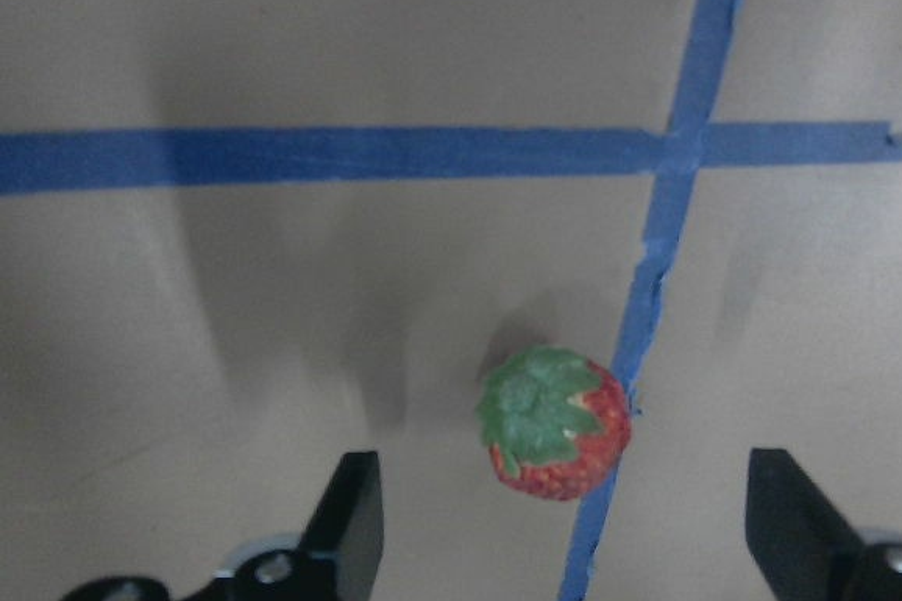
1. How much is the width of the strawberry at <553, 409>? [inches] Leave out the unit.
1.2
